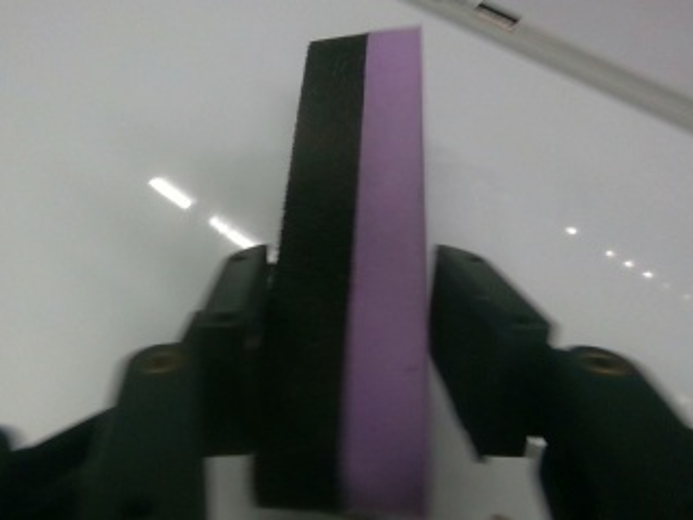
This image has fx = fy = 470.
Which is nearer to the camera, would you say: the eraser located at (356, 326) or pixel (14, 191)? Answer: It looks like the eraser located at (356, 326) is nearer.
is pixel (393, 343) further away than 2.4 inches from cam Answer: Yes
Is pixel (626, 122) more remote from the camera than pixel (94, 323)? Answer: Yes
Which one's nearer, pixel (48, 269) or pixel (243, 120)? Answer: Pixel (48, 269) sits closer.
Camera distance of pixel (94, 105)? Answer: 6.3 inches, roughly.
Can you measure the eraser located at (356, 326) to pixel (14, 191)? Answer: Around 4.9 inches, point to point.
